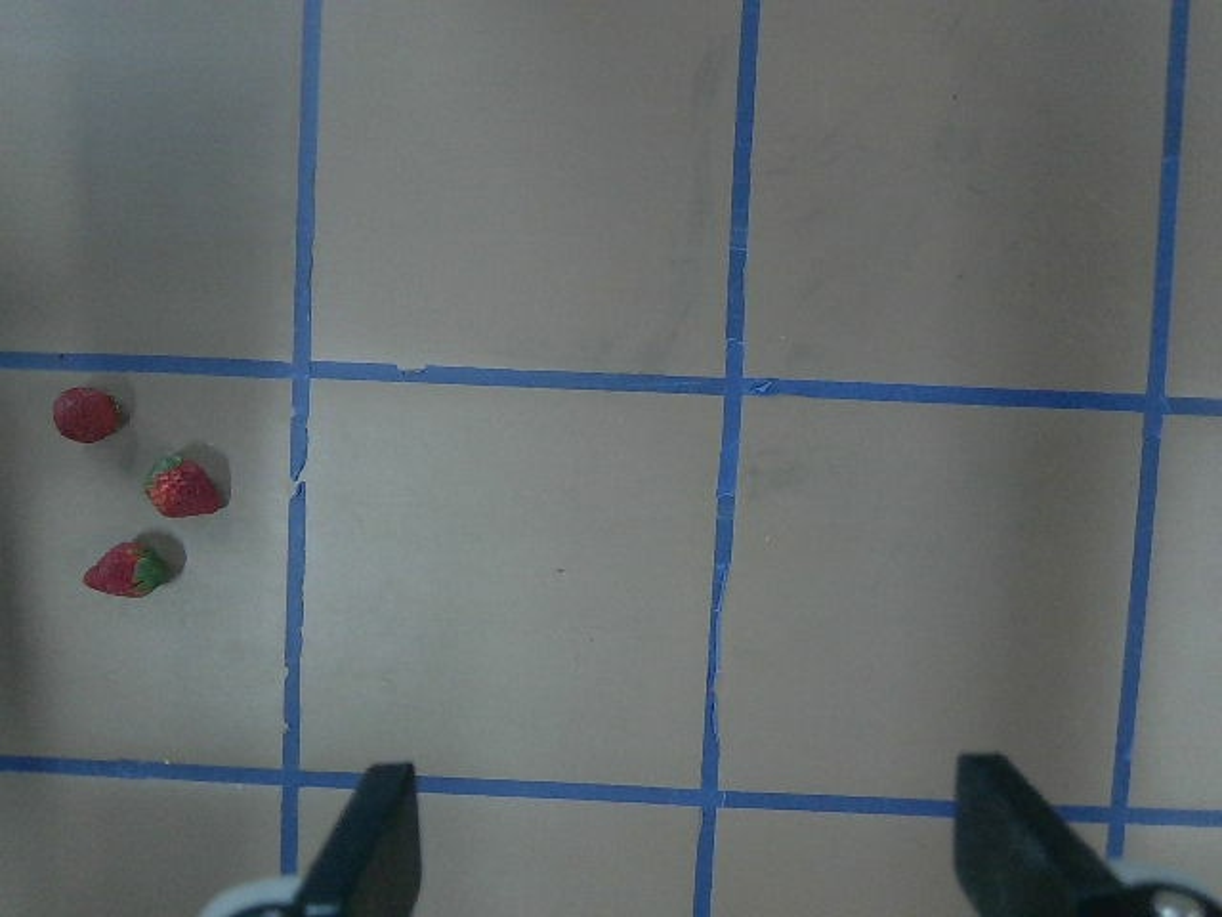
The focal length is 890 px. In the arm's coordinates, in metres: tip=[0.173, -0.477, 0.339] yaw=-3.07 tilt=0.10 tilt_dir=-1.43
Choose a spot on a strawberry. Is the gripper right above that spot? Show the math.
Strawberry: pixel (180, 488)
Going straight down, the gripper lands at: (647, 560)
Error right in the picture ≈ -0.250 m
Error up in the picture ≈ 0.048 m
Picture right, in the arm's axes = (cos(yaw), sin(yaw)) = (cos(-3.07), sin(-3.07)) = (-0.997, -0.072)
Picture up, in the arm's axes = (-sin(yaw), cos(yaw)) = (0.072, -0.997)
Move = error right · picture right + error up · picture up = -0.250 · (-0.997, -0.072) + 0.048 · (0.072, -0.997) = (0.253, -0.030) m
New position = tip + move = (0.173, -0.477) + (0.253, -0.030) = (0.426, -0.507) m
Length of the move = √(0.253² + (-0.030)²) = 0.255 m
Lined up (within 0.02 m)? 0.255 ≥ 0.02, so no
